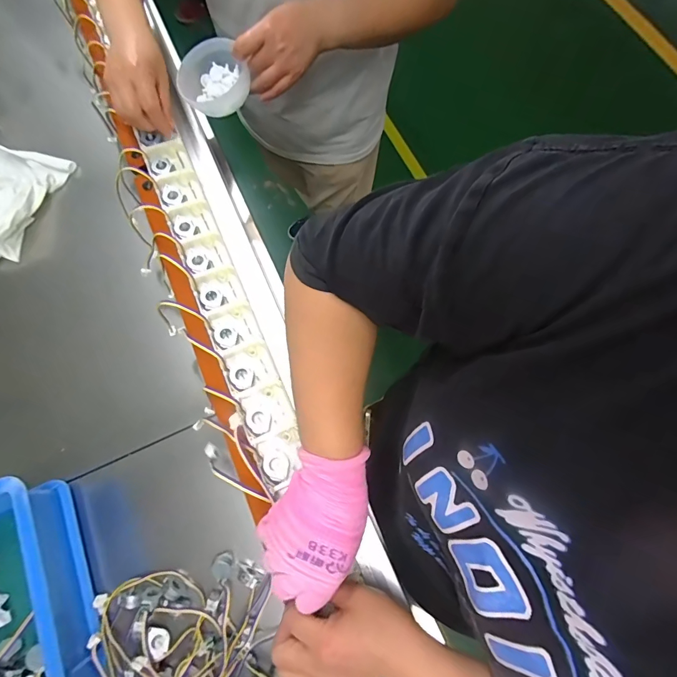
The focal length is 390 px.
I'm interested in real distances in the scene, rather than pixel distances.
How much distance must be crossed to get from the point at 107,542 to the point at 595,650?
0.559 meters

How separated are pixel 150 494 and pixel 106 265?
18.02 inches

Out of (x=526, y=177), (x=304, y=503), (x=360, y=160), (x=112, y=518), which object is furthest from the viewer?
(x=360, y=160)

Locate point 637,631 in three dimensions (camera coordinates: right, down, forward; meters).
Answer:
(0.140, 0.137, 0.183)

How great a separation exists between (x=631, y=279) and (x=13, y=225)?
2.575 ft

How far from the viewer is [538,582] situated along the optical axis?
0.221 metres

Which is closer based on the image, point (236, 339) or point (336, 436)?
point (336, 436)

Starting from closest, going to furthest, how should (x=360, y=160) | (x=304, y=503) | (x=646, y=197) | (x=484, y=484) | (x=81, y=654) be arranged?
1. (x=646, y=197)
2. (x=484, y=484)
3. (x=304, y=503)
4. (x=81, y=654)
5. (x=360, y=160)

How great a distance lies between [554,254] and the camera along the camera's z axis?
0.174 metres

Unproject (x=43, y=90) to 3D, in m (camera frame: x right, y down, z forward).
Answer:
(-0.620, -0.521, 0.824)

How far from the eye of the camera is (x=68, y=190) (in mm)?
689

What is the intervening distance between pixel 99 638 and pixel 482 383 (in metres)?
0.531

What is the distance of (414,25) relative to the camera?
54.7 centimetres

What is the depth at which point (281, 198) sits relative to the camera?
1605 mm

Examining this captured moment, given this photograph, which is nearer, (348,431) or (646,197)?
(646,197)

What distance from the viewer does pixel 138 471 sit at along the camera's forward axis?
619 mm

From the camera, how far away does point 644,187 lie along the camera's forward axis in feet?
0.506

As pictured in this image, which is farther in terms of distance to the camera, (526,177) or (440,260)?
(440,260)

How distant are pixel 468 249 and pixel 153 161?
1.531 ft

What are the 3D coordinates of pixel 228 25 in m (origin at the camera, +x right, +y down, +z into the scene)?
(-0.175, -0.500, 0.627)

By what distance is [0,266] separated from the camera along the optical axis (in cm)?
63.7

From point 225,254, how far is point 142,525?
1.374 ft

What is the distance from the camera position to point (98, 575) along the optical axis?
490 millimetres
